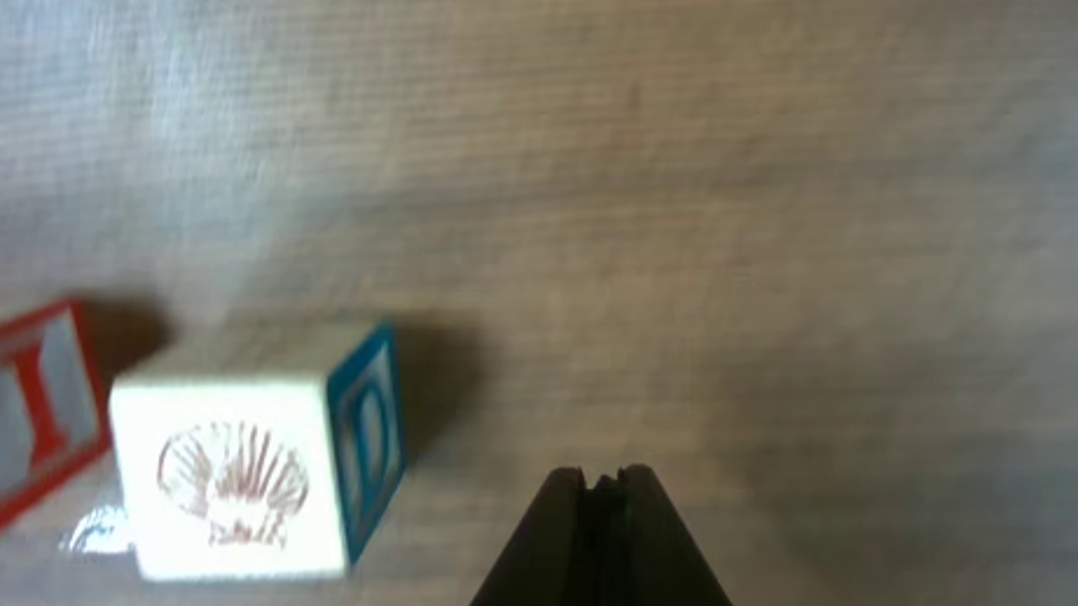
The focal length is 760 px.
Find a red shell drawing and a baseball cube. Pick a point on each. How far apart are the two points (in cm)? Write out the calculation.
Red shell drawing: pixel (235, 478), depth ≈ 10.5 cm
Baseball cube: pixel (260, 412), depth ≈ 10.3 cm
Difference across the image ≈ 1.1 cm
Depth difference = 10.5 − 10.3 = 0.2 cm
Distance = √(difference across the image² + depth difference²) = √(1.1² + 0.2²) = 1.1 cm
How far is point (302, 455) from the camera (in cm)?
10.4
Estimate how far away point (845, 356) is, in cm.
12.9
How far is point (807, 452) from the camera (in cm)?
13.3
